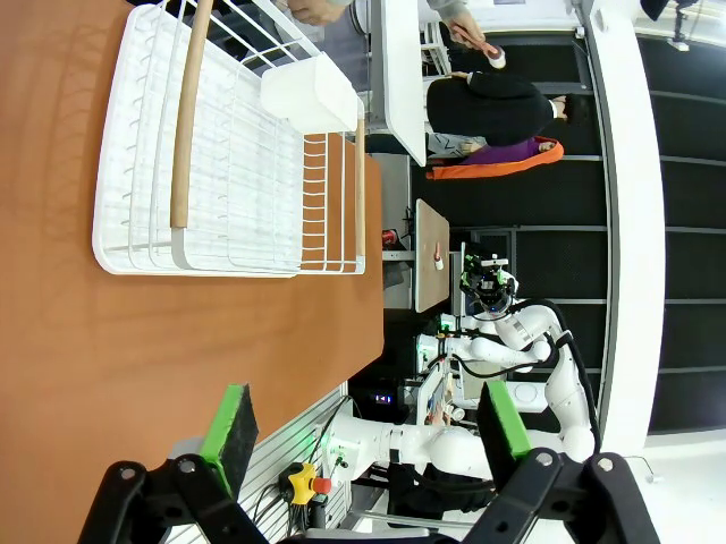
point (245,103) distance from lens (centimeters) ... 57.8
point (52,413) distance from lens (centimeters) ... 28.8
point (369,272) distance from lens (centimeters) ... 113.0
